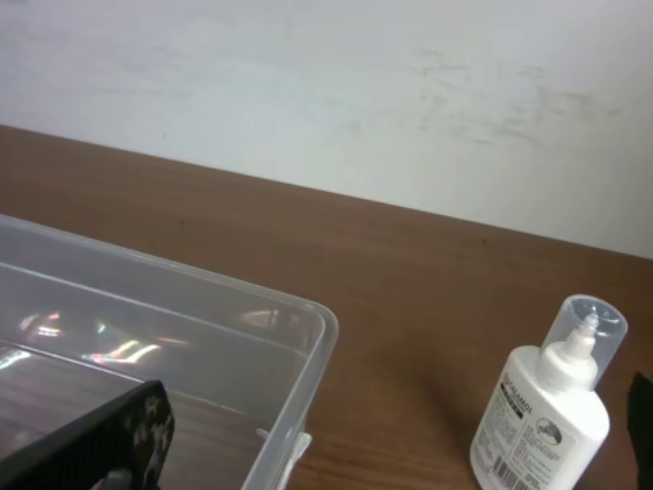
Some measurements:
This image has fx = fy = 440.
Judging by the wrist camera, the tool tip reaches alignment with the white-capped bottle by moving down.
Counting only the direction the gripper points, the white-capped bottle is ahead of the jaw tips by 9 cm.
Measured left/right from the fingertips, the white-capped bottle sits 8 cm to the right.
